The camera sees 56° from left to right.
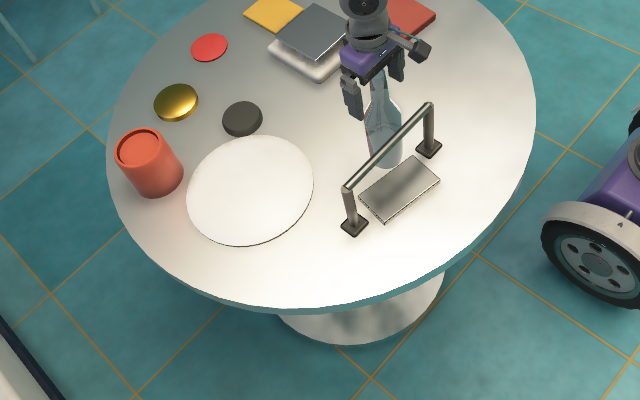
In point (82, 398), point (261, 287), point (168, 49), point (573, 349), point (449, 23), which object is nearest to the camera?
point (261, 287)

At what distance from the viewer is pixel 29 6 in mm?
2875

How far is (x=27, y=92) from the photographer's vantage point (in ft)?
8.43

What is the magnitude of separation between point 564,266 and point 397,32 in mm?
1082

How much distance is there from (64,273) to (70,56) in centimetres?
107.5

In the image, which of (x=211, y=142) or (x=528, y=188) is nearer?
(x=211, y=142)

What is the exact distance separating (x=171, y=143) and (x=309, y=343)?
0.80 m

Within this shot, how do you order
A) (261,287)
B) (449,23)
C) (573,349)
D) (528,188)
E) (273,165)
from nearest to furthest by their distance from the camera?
(261,287)
(273,165)
(449,23)
(573,349)
(528,188)

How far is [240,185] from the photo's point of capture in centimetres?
119.0

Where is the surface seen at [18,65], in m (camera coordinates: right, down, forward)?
(-1.337, -0.596, 2.668)

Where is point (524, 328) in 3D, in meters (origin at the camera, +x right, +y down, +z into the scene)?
(0.586, 0.368, 1.725)

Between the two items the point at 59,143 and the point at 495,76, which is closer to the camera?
the point at 495,76

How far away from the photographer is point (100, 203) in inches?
86.63

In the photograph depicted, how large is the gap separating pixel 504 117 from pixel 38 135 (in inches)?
76.61

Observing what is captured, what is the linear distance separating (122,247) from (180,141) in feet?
3.04

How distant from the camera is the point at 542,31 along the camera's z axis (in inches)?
89.88

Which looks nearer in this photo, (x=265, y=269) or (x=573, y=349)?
(x=265, y=269)

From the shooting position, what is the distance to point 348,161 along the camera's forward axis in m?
1.20

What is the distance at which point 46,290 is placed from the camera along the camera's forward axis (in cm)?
204.7

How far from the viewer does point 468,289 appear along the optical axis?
1.81 meters

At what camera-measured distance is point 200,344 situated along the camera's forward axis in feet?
6.09

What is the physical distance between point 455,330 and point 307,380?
455 mm

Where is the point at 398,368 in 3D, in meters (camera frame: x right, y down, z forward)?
(0.225, 0.483, 1.724)
